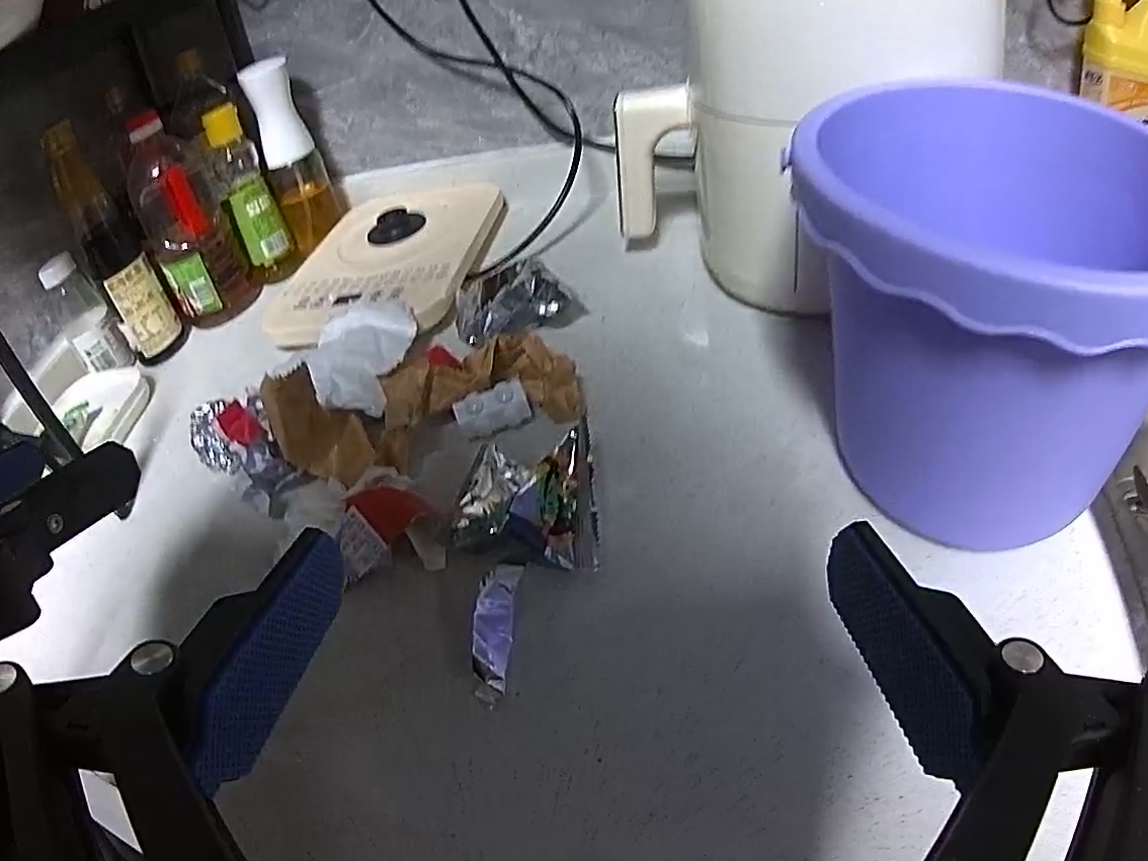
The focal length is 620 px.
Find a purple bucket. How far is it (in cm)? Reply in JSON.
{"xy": [973, 405], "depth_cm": 17.9}
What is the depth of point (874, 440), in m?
0.243
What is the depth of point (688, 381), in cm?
36.6
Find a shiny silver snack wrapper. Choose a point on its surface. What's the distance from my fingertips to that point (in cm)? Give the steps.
Where the fingertips would meet: at (587, 522), depth: about 12.9 cm
Shiny silver snack wrapper: at (517, 299), depth: about 40.3 cm
Ahead = object depth - fingertip depth = 40.3 - 12.9 = 27.4 cm
Right of the fingertips: about -4.3 cm
Down from the fingertips: about -7.0 cm
Distance = sqrt(ahead^2 + right^2 + down^2) = sqrt(27.4^2 + (-4.3)^2 + (-7.0)^2) = 28.6 cm
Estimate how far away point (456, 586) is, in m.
0.281
